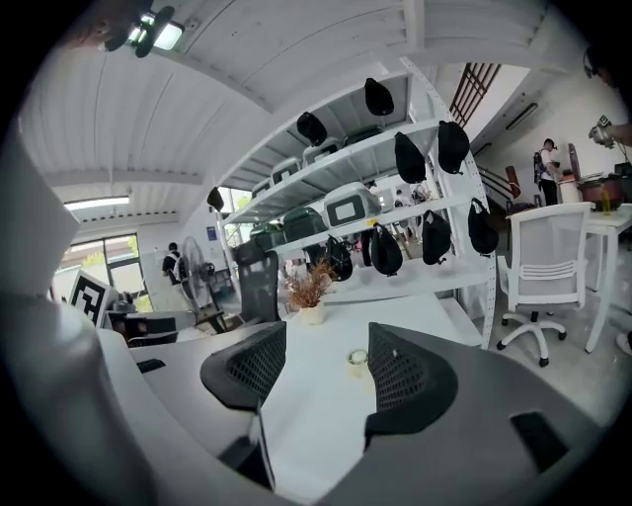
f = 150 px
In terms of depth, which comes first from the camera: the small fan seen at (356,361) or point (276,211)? small fan seen at (356,361)
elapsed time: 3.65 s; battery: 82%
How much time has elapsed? 3.65 s
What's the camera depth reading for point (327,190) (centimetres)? 131.9
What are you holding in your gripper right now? Nothing
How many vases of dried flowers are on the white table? One
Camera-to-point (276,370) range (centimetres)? 7.7
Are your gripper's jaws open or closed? The jaws are open, with a wide gap between them.
